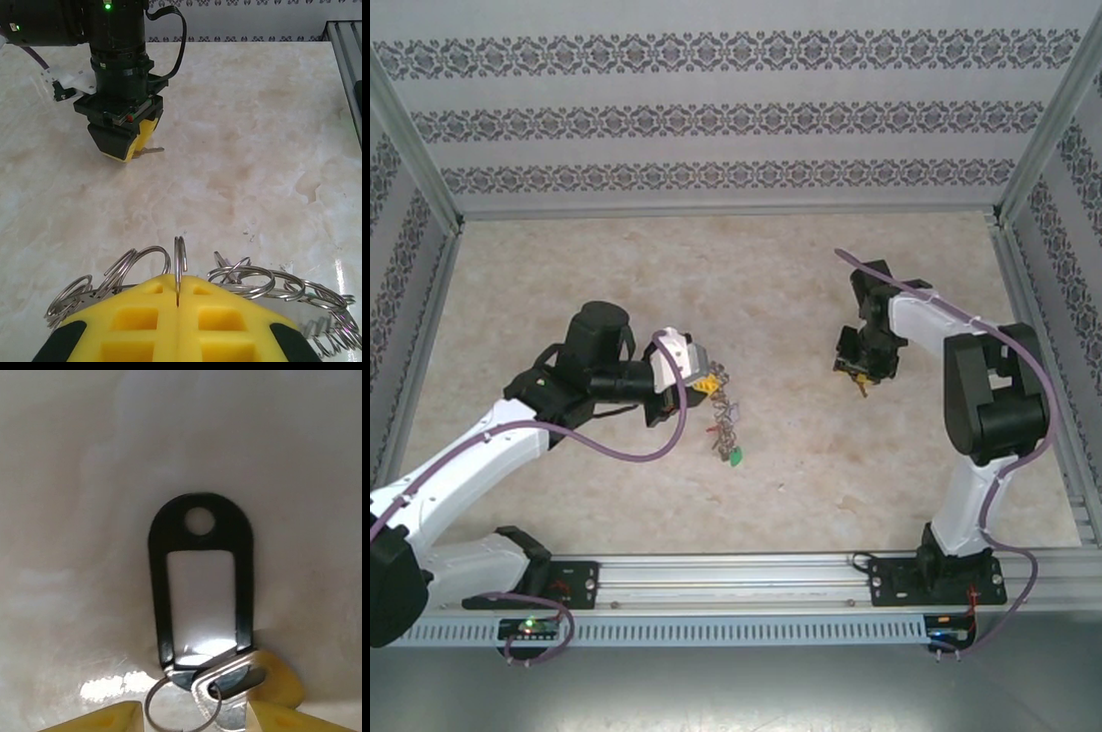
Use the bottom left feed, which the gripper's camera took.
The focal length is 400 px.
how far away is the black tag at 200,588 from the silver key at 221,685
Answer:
roughly 27 millimetres
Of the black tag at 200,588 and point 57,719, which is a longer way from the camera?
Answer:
point 57,719
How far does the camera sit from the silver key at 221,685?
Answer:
roughly 97 millimetres
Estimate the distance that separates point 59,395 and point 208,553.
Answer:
roughly 44 millimetres
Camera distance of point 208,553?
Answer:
roughly 85 millimetres
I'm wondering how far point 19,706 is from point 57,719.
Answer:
roughly 11 millimetres
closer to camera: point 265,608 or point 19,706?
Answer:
point 265,608
